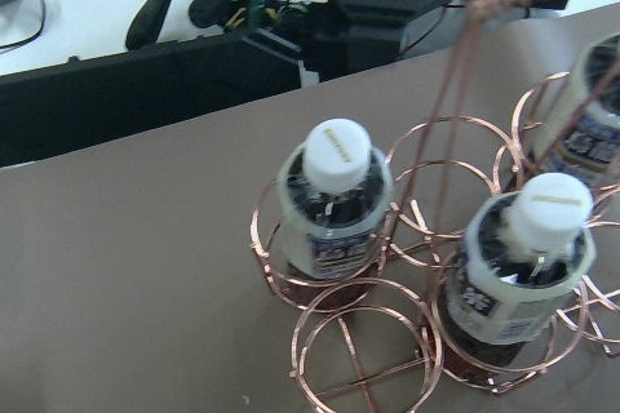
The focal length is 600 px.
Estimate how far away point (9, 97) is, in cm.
59.3
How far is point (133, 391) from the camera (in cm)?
46.0
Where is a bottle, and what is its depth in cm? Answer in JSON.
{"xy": [526, 249], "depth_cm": 28.0}
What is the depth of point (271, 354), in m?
0.46
